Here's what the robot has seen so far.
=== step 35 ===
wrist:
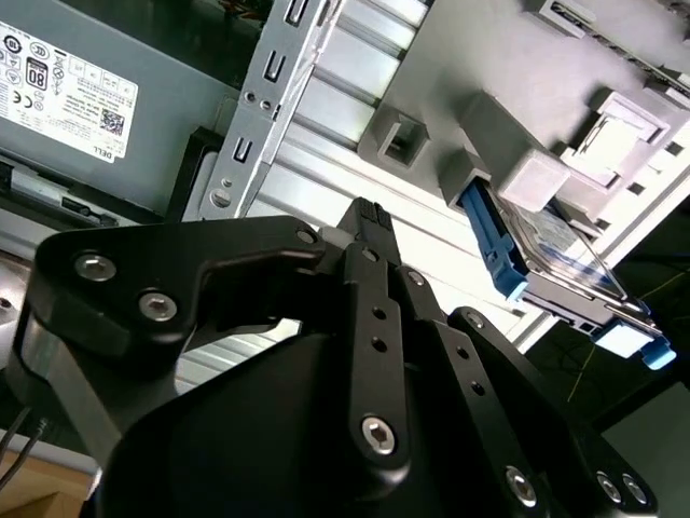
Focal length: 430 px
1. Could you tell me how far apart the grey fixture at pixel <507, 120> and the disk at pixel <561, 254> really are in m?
0.09 metres.
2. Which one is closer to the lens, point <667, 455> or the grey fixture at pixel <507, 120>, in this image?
The grey fixture at pixel <507, 120>.
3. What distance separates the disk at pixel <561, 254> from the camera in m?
0.27 metres.
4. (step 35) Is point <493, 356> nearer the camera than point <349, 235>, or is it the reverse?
Point <493, 356>.
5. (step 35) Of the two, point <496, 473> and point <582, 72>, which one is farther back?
Point <582, 72>.
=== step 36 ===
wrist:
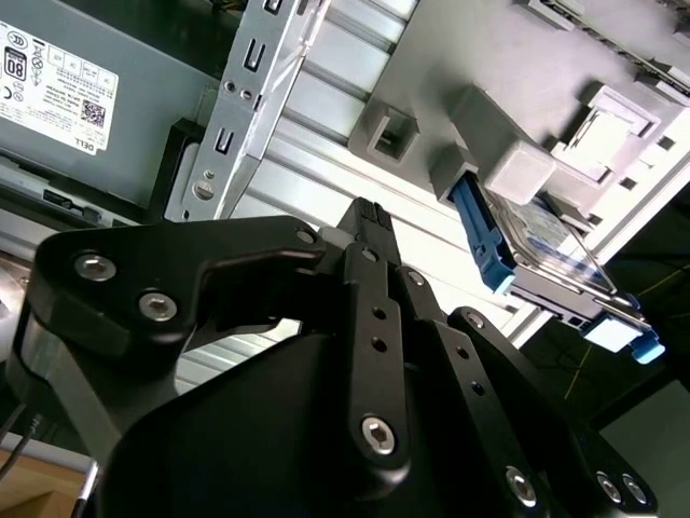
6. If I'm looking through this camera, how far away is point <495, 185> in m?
0.22 metres.
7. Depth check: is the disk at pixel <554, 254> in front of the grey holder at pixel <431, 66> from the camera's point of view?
Yes.
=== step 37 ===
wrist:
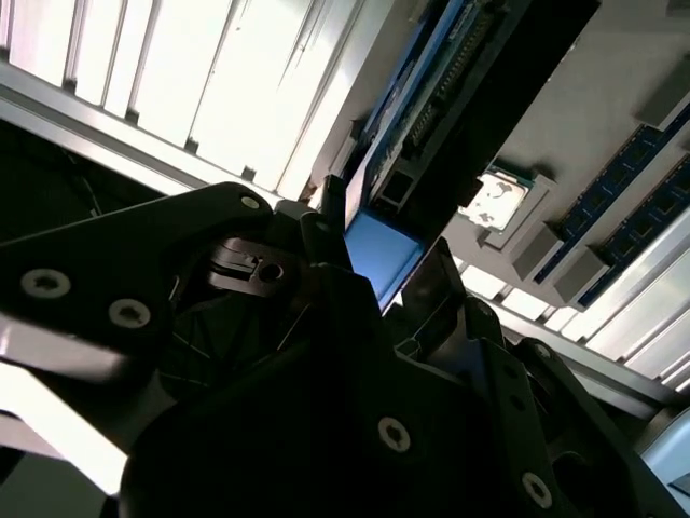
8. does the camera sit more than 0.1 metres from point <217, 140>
Yes.
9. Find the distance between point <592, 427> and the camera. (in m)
0.10 metres.
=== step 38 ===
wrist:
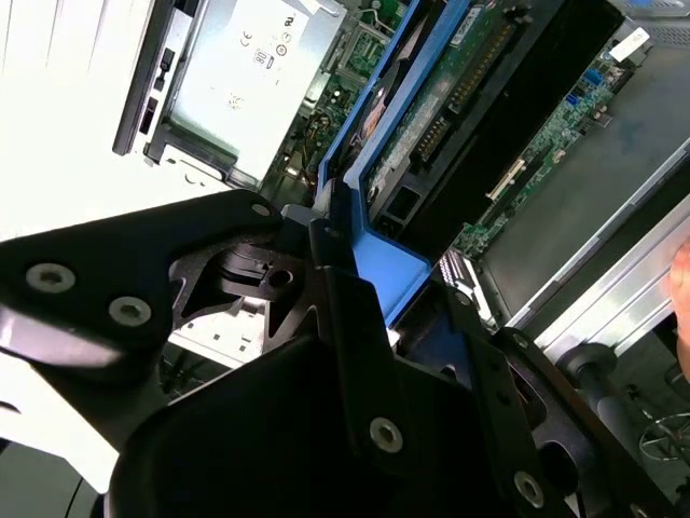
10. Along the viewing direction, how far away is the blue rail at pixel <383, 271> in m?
0.13 metres.
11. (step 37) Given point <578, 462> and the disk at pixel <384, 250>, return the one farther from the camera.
The disk at pixel <384, 250>.
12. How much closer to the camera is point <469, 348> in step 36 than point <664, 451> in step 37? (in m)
0.24 metres.
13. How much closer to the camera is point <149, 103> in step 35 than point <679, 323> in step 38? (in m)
0.35 metres.
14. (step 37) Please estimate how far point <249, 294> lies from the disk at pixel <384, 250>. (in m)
0.04 metres.
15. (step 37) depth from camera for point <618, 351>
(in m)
0.33 metres.
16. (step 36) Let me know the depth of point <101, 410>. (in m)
0.06 metres.
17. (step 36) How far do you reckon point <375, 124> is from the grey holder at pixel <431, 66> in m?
0.06 metres.
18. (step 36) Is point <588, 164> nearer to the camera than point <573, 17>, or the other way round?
Point <573, 17>.
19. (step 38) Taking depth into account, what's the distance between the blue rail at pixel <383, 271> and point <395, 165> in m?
0.03 metres.
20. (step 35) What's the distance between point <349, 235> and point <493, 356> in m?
0.06 metres.
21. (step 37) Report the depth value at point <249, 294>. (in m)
0.11 metres.
